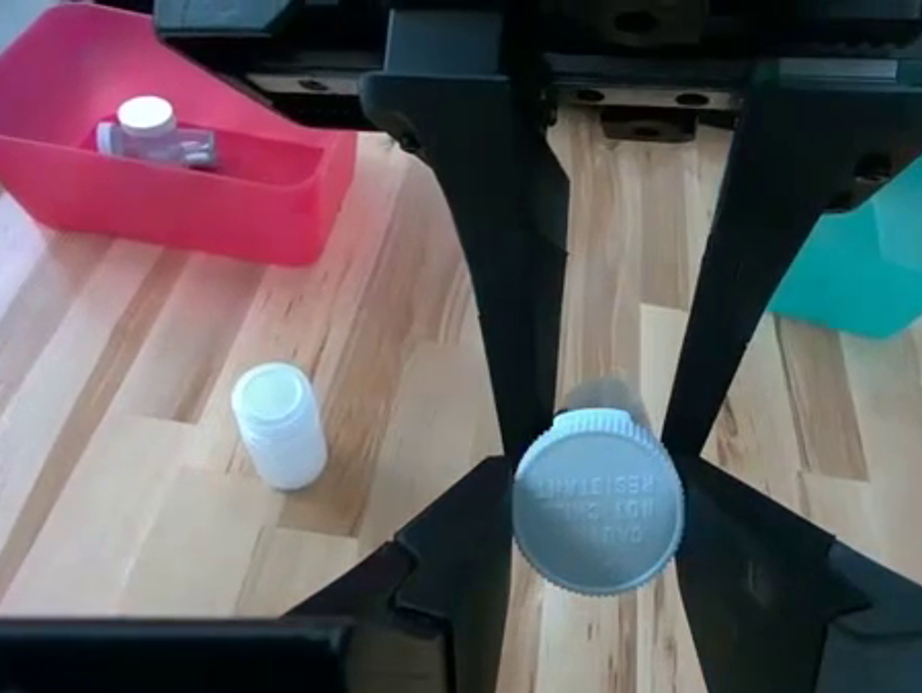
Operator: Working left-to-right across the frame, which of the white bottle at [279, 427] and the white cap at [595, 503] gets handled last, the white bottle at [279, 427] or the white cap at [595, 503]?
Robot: The white cap.
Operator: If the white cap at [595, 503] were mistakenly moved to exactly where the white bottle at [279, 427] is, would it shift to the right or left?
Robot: Left.
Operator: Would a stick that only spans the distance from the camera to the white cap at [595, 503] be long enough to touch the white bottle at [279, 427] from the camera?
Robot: No.
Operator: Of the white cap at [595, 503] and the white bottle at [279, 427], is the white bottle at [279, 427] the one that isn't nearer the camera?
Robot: Yes.
